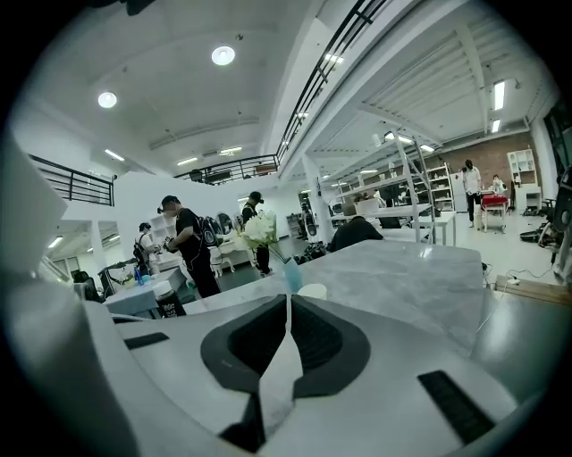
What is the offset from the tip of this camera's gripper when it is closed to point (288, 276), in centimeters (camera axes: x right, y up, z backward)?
(0.3, -11.1, -35.3)

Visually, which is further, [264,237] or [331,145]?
[331,145]

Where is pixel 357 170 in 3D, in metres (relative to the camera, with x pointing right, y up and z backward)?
(1.407, 1.209, -2.471)

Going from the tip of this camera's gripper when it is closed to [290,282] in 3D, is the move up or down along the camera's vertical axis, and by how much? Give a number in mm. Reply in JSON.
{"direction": "down", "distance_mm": 135}

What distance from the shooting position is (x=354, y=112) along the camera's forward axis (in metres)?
1.635

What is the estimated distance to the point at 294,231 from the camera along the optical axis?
5.495 meters

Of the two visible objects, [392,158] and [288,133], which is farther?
[288,133]

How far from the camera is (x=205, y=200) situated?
2.964 m

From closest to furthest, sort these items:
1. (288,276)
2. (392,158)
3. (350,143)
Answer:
1. (288,276)
2. (392,158)
3. (350,143)

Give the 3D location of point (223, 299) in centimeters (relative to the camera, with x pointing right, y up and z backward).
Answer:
(-27.9, -29.8, -50.6)

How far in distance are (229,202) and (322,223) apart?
248.7cm

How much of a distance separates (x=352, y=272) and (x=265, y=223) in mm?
375

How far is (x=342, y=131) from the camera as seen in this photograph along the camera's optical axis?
2578 mm

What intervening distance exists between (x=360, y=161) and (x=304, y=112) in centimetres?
202.7

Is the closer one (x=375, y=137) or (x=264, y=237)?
(x=264, y=237)

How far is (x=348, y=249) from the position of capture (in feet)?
2.443

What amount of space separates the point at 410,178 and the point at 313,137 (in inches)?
80.44

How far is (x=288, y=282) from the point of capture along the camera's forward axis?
46.6cm

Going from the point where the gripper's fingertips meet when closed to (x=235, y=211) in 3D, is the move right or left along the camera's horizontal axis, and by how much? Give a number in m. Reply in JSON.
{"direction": "left", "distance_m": 1.438}

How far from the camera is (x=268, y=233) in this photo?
394 mm

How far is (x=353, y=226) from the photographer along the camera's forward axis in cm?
128.9

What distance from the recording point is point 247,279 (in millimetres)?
2571

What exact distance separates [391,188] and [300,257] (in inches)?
177.67

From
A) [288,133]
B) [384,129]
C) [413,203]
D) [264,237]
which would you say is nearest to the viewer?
[264,237]

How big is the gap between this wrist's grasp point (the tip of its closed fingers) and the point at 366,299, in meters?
0.336

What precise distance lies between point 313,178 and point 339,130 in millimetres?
1254

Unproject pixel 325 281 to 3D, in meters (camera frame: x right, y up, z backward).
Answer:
(0.137, -0.196, -0.481)
